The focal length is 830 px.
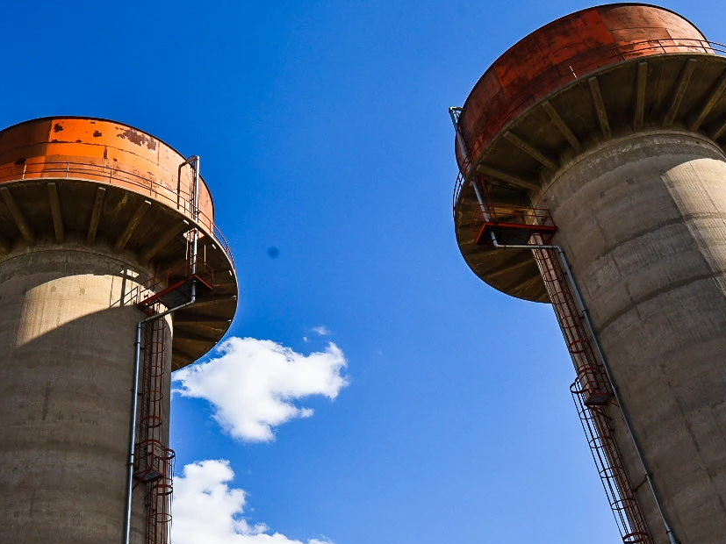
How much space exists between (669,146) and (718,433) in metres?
8.01

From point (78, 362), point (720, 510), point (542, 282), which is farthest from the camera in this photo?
point (542, 282)

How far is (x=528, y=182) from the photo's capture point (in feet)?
79.1

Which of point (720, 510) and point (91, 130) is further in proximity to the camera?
point (91, 130)

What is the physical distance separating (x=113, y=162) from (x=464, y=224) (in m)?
10.7

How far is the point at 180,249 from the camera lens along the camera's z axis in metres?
24.5

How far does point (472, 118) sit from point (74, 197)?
37.9 feet

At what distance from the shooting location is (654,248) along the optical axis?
2012cm

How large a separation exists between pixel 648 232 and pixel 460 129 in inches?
277

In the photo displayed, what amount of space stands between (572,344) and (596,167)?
186 inches

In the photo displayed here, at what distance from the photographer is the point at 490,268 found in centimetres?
2704

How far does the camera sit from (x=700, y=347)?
60.3ft

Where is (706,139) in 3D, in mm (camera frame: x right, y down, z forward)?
(9162, -3552, 22873)

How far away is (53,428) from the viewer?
1962 cm

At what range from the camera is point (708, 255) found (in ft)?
64.1

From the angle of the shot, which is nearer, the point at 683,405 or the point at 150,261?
the point at 683,405

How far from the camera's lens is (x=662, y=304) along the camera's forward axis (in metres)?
19.4

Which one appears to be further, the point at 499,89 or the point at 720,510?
the point at 499,89

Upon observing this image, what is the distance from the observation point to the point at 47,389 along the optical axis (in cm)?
2015

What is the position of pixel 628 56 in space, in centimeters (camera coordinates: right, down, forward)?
(676, -551, 2167)

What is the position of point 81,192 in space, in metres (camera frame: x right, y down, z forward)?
(-7.71, -2.18, 22.33)

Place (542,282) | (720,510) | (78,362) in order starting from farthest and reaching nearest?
(542,282), (78,362), (720,510)

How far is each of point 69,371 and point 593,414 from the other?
1298cm
